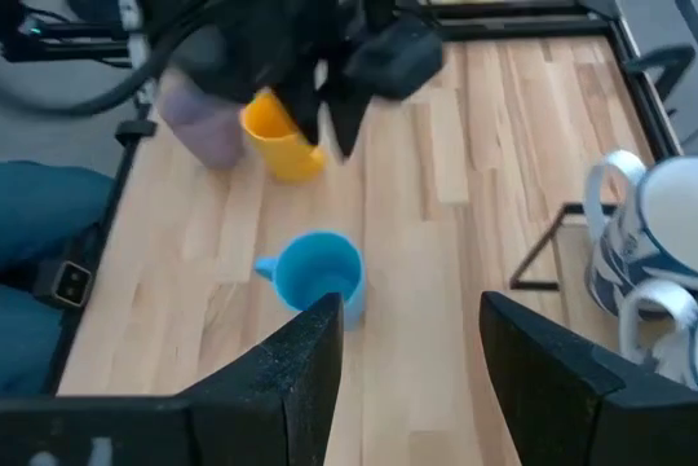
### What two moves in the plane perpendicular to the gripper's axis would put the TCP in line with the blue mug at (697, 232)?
right by 17.0 centimetres / down by 2.4 centimetres

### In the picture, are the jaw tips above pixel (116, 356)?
yes

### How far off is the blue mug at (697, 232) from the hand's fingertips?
21.0 centimetres

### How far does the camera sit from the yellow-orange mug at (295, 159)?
52.0 centimetres

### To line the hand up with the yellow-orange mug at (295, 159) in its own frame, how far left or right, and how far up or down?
left by 11.0 centimetres / down by 3.9 centimetres

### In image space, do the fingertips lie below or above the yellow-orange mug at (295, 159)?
below

